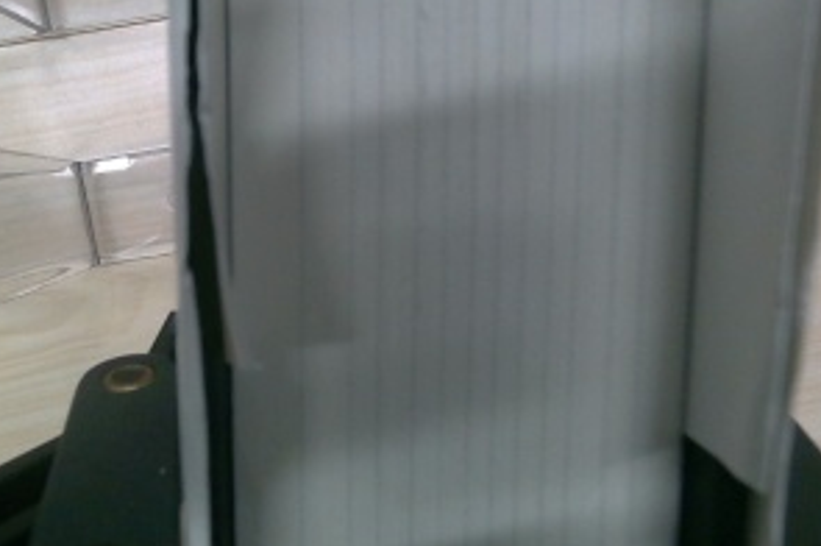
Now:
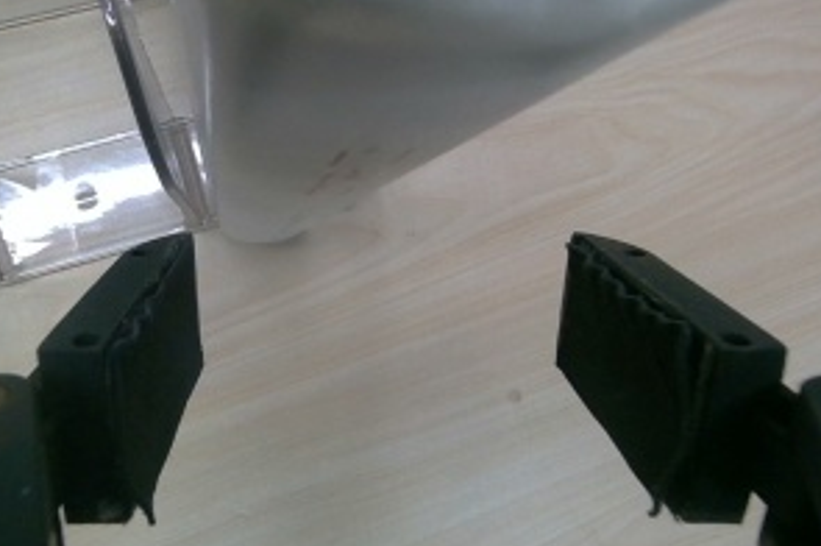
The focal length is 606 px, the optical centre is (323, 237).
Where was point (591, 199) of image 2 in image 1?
hidden
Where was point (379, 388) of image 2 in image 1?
hidden
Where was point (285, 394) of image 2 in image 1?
hidden
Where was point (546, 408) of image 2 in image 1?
hidden
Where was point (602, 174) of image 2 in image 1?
hidden
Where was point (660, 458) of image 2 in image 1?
on the gripper
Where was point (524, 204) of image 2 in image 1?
hidden
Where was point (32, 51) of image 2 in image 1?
[137, 51]
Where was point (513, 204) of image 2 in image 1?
hidden
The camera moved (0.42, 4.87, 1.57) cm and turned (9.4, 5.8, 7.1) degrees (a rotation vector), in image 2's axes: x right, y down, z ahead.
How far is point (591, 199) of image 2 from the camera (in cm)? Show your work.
In image 1: hidden, so can't triangulate
Estimated depth ≈ 27.3 cm
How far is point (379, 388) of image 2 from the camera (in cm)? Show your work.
In image 1: hidden, so can't triangulate
Estimated depth ≈ 25.6 cm
